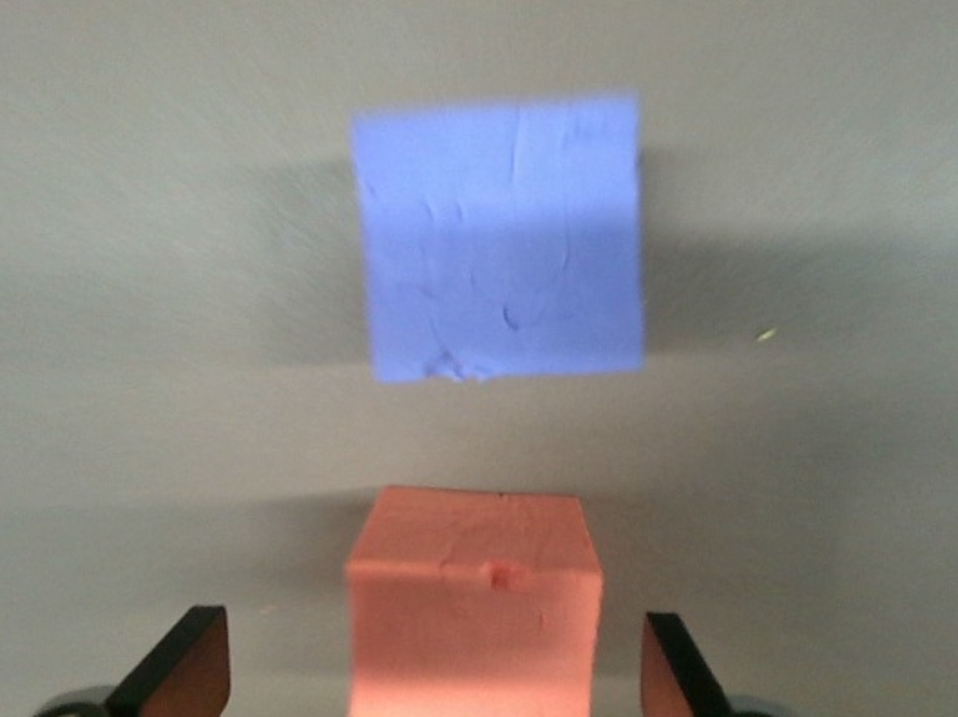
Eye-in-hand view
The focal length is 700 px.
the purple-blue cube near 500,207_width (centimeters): 6.2
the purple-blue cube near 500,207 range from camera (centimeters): 15.8
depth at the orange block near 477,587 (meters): 0.171
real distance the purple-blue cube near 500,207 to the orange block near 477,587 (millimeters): 90
